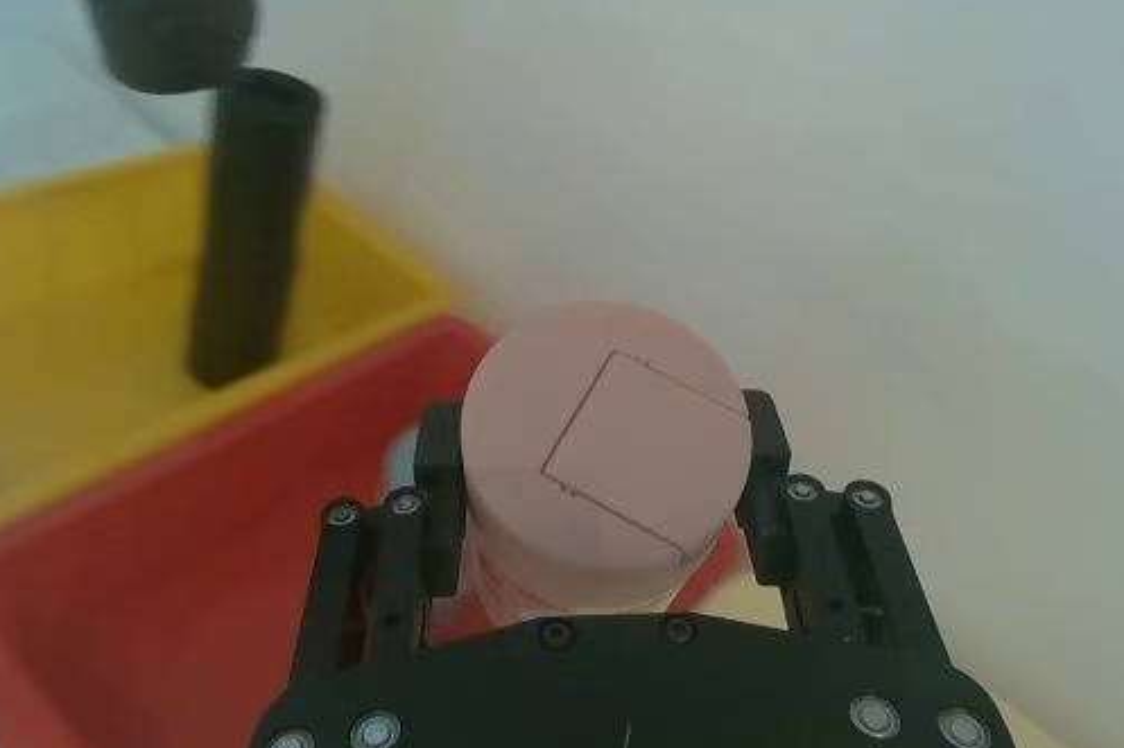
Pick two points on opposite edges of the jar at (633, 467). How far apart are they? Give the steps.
Real size ≈ 4.8 cm
Endpoints: (464, 457), (744, 474)
Size in pixels = sqrt((744 - 464)^2 + (474 - 457)^2) = 281 px
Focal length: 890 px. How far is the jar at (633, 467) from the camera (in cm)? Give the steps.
Depth = focal length * real size / size in pixels = 890 * 4.8 / 281 = 15.2 cm
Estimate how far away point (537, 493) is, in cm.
14.9
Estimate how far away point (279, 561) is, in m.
0.373
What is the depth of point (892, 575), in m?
0.135
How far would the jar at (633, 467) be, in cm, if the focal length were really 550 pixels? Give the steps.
Depth = focal length * real size / size in pixels = 550 * 4.8 / 281 = 9.4 cm
